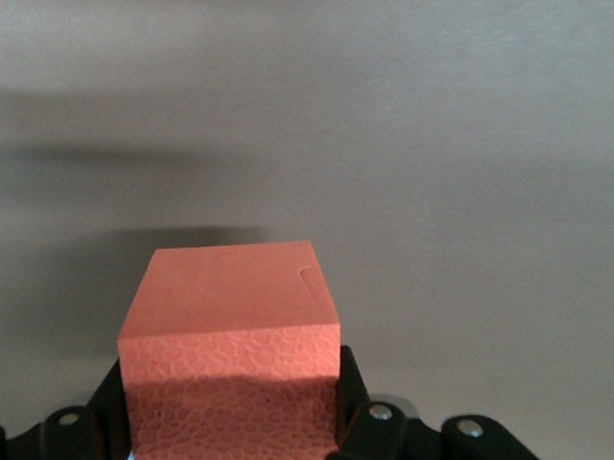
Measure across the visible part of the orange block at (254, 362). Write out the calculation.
Physical size ≈ 5.6 cm
Opposite edges: (120, 362), (338, 362)
Size in the image = 338 − 120 = 218 px
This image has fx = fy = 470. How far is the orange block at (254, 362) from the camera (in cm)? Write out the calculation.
Distance = focal length × physical size ÷ size in the image = 470 × 5.6 ÷ 218 = 12.1 cm
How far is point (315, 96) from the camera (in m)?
0.233
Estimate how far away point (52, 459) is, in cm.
9.3
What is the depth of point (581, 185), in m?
0.236
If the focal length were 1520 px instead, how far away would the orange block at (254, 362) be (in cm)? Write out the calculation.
Distance = focal length × physical size ÷ size in the image = 1520 × 5.6 ÷ 218 = 39.0 cm
